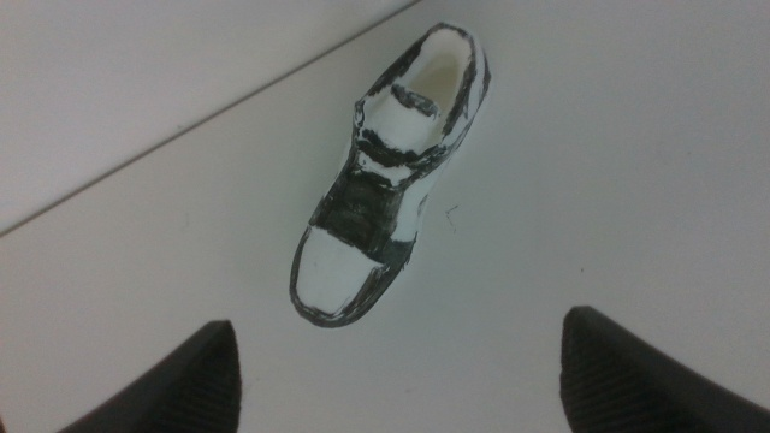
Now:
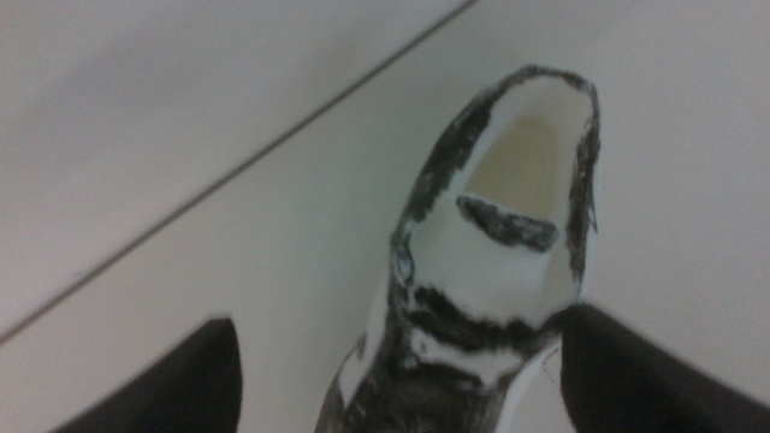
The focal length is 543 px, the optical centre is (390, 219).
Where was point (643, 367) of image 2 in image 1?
on the gripper
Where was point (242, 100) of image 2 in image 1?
[290, 43]
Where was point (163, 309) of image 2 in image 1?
[225, 172]
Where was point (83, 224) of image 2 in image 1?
[185, 109]
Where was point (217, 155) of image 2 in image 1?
[270, 78]
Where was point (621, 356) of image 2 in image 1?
on the gripper
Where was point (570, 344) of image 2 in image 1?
on the gripper
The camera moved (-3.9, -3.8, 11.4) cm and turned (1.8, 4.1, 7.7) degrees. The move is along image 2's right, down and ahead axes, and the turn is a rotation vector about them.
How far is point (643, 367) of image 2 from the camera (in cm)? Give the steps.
Same point in image 1: it moves with the camera, so can't triangulate
Estimated depth ≈ 8.9 cm
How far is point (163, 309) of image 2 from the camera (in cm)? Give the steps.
Same point in image 1: (225, 172)
Lens distortion: small
Corrected for the turn = (225, 172) rotated by (-1.8, -4.1, -7.7) degrees = (178, 214)
Parallax in y = 214 − 309 = -95 px
Pixels from centre = 214 − 219 = -5 px
Depth = (focal length × move down − pixels from centre × move ahead) ÷ parallax = (543 × (-3.8) − (-5) × 11.4) ÷ (-95) = (-2063.4 − (-57)) ÷ (-95) = -2006.4 ÷ (-95) = 21.1 cm
